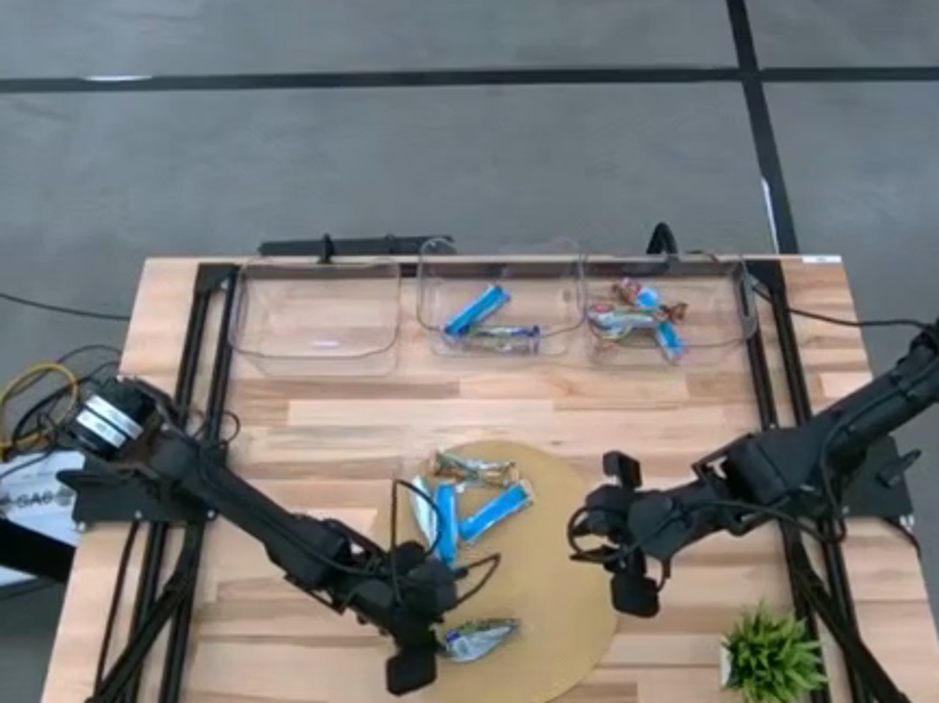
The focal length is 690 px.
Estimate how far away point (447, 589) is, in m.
0.811
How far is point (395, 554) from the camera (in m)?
0.904
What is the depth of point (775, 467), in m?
0.665
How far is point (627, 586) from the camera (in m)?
0.730
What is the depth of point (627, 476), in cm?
80.3
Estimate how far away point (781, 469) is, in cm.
66.3
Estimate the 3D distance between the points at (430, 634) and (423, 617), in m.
0.118
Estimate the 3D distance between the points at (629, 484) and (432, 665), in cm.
30.9
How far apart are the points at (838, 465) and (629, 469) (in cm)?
28.5
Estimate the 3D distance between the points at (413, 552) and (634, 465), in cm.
30.5
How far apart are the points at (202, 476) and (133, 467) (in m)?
0.061
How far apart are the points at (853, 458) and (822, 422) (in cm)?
25.4
